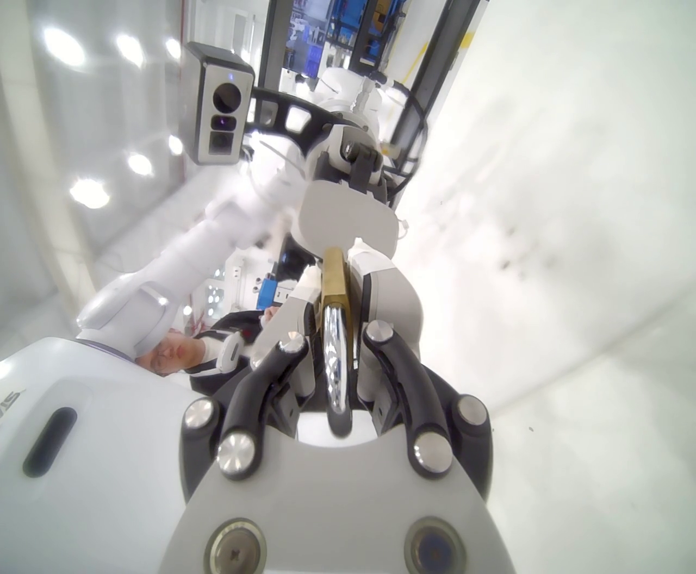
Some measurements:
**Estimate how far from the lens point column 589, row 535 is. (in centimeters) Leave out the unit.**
13.5

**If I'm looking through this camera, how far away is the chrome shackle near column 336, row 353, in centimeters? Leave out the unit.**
8.8

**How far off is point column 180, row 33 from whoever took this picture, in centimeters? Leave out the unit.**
383.3

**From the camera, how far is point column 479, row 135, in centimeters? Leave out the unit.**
33.9

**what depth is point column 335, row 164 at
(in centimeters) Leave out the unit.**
16.7

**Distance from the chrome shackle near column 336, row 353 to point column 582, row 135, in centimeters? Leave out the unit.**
26.7

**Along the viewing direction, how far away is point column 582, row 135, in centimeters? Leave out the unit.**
19.8

